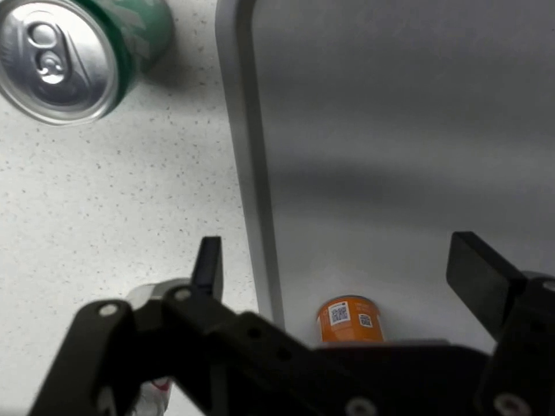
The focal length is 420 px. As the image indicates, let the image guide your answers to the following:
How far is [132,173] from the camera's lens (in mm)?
308

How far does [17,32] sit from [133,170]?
155 millimetres

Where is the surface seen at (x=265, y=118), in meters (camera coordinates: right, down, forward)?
(-0.009, -0.061, 0.285)

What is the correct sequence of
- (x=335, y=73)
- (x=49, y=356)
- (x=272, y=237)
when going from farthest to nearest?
1. (x=49, y=356)
2. (x=272, y=237)
3. (x=335, y=73)

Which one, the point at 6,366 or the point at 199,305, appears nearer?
the point at 199,305

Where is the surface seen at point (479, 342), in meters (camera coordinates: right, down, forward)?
(0.193, 0.129, 0.416)

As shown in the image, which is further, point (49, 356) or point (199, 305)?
point (49, 356)

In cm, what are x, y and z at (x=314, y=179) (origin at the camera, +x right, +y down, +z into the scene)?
(2.7, -2.1, 31.3)

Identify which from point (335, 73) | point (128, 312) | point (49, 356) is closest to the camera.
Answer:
point (128, 312)

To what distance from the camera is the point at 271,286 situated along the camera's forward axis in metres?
0.359

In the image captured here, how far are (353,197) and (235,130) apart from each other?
10.6 cm

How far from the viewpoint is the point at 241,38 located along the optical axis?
250 mm

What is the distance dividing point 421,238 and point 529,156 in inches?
3.74

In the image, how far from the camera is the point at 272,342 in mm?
87

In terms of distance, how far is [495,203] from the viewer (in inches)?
12.94

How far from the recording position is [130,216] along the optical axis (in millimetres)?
329

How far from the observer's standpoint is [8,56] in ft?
0.531

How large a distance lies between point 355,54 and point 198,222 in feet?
0.559

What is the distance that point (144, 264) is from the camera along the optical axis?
0.356m

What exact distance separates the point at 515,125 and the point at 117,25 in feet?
0.854

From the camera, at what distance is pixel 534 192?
1.064 ft

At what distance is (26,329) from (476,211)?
416 mm

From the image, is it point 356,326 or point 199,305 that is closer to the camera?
point 199,305
